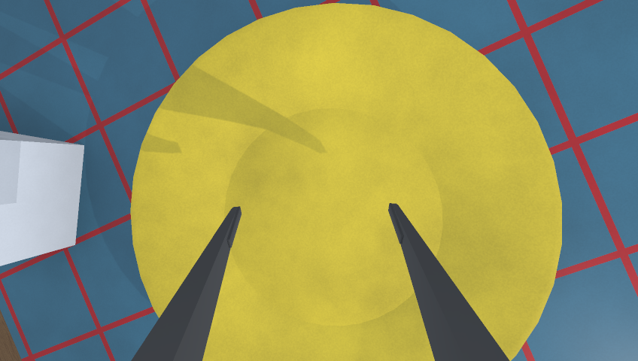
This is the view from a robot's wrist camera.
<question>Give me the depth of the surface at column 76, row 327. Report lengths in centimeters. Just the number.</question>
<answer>19.1</answer>
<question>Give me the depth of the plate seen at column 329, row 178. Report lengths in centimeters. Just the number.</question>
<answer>15.7</answer>
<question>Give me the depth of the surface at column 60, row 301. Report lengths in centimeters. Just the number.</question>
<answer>19.2</answer>
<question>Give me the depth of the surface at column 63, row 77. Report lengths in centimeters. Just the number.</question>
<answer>18.2</answer>
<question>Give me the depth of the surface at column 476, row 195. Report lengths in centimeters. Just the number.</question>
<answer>14.1</answer>
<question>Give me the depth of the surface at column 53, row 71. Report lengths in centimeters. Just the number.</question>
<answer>18.3</answer>
